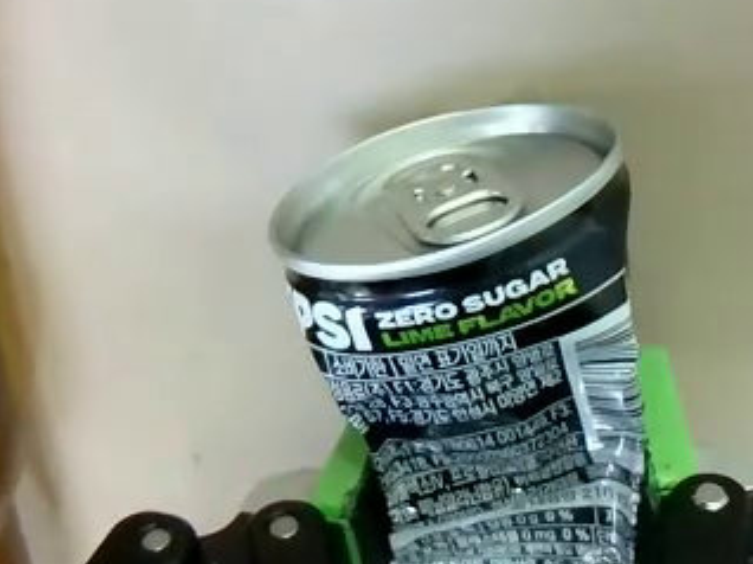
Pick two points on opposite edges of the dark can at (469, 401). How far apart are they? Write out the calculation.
Actual size ~ 4.2 cm
Edges: (339, 408), (637, 392)
Size in pixels = sqrt((637 - 339)**2 + (408 - 392)**2) = 298 px
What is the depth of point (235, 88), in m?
0.14
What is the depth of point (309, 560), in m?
0.10
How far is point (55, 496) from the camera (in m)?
0.20
